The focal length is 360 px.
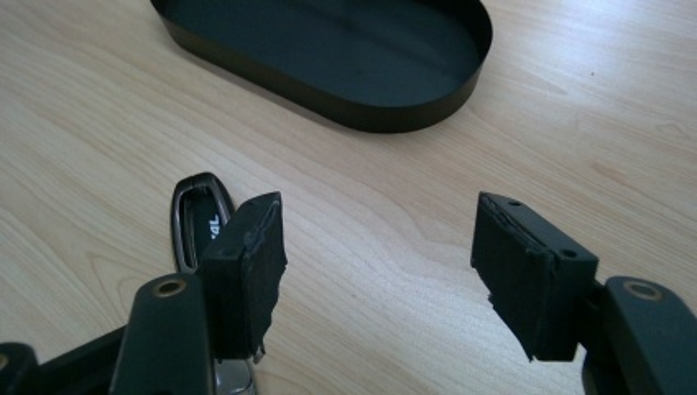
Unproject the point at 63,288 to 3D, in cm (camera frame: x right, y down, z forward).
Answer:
(-17.4, 5.6, 21.6)

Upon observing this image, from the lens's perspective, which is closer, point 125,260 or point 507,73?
point 125,260

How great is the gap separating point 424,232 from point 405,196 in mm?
27

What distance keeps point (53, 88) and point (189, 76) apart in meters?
0.113

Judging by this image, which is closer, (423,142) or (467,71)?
(423,142)

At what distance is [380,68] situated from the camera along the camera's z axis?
0.930 ft

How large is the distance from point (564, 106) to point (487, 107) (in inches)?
2.24

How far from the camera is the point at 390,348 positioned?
19.5 cm

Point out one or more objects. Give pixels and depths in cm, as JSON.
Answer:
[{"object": "fob", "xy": [198, 223], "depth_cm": 22.0}, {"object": "tray", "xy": [395, 116], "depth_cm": 23.8}]

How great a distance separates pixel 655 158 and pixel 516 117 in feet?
0.305

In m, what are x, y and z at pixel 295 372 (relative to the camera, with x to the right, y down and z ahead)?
(-0.028, 0.094, 0.191)

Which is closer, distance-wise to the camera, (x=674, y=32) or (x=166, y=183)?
(x=166, y=183)

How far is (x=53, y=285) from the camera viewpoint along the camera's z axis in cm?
21.7

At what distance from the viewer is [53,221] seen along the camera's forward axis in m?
0.237

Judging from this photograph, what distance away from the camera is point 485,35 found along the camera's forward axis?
0.269 m

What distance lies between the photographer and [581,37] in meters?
0.292

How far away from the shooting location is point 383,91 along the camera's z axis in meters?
0.273

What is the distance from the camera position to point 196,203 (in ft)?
0.737
